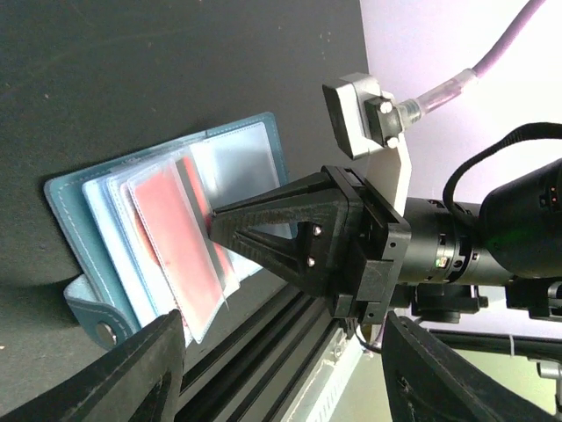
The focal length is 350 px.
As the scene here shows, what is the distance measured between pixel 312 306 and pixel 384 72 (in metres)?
0.557

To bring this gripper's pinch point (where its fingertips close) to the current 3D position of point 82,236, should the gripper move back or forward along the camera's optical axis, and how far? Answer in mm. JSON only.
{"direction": "forward", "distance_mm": 47}

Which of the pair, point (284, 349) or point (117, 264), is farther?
point (284, 349)

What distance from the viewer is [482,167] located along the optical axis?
66.1 cm

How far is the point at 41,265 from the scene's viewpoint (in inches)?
5.19

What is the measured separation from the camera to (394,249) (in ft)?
0.556

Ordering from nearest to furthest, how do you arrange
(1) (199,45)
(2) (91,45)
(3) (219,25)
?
(2) (91,45), (1) (199,45), (3) (219,25)

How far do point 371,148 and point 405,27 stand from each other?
0.624 m

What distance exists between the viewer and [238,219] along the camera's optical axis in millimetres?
197

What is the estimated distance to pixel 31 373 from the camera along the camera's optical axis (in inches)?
4.97

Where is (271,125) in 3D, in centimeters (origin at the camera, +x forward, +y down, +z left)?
(24.7, -6.3, 0.7)

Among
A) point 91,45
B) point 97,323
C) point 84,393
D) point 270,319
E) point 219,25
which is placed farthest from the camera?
point 270,319

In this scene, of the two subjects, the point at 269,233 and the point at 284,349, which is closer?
the point at 269,233

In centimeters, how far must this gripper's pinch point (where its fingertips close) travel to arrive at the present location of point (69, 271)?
10.0

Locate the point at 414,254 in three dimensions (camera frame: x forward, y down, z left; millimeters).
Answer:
(198, 23, -76)

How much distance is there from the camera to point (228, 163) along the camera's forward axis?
0.219 meters

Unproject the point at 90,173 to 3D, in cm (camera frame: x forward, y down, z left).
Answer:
(15.0, -1.8, 8.4)

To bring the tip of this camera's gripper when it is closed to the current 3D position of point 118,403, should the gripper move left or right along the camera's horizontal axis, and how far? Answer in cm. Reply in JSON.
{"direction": "left", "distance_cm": 3.0}

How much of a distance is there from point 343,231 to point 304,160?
0.591ft

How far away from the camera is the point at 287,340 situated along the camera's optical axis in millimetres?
298

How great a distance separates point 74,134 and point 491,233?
21.2 cm

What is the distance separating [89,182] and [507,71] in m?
0.720

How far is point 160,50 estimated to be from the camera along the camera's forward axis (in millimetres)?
192

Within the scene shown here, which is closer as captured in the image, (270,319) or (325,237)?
(325,237)

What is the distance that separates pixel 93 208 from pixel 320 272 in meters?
0.121

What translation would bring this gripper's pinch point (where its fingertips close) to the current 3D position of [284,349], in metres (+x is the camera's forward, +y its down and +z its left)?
(0.199, 0.083, -0.002)

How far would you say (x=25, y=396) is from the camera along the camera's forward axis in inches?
4.89
